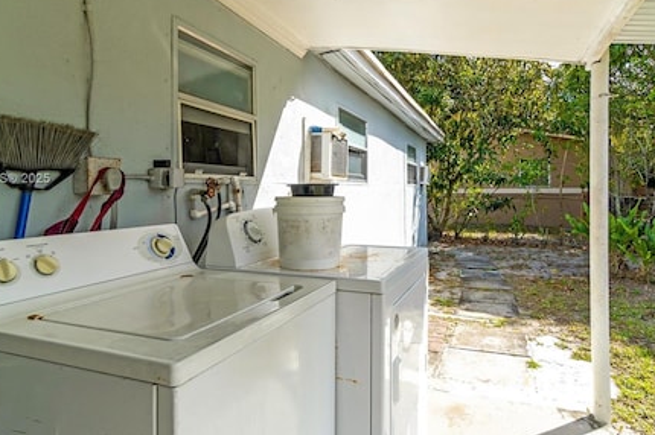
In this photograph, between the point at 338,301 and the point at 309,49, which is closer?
the point at 338,301

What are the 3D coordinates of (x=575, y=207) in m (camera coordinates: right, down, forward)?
(7.02, -0.30, 12.06)

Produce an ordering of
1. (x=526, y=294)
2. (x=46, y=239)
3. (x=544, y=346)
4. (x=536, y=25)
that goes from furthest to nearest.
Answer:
(x=526, y=294), (x=544, y=346), (x=536, y=25), (x=46, y=239)

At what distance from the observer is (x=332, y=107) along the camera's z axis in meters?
4.15

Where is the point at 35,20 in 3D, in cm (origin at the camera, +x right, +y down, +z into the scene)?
(-93, -63, 136)

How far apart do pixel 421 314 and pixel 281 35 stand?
6.65 ft

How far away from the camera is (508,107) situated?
31.8 feet

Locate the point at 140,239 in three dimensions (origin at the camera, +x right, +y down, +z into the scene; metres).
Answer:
(-0.68, 0.07, 1.62)

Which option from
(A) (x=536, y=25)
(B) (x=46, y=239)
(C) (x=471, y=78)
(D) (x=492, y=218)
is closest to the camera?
(B) (x=46, y=239)

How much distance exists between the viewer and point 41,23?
4.54 feet

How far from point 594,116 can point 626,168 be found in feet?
23.1

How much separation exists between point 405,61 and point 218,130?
8436mm

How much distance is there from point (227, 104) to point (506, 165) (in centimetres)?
912

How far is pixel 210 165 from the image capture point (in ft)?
7.69

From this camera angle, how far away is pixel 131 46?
1.73 metres

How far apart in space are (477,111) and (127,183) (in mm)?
9579

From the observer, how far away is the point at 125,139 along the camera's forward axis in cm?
175

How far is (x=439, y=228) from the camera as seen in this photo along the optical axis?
1125 centimetres

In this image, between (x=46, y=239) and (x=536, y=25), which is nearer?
(x=46, y=239)

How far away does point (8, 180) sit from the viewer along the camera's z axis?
1.34 meters

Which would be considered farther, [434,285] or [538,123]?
[538,123]

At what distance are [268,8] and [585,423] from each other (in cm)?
329

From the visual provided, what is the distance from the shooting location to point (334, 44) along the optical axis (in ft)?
10.6
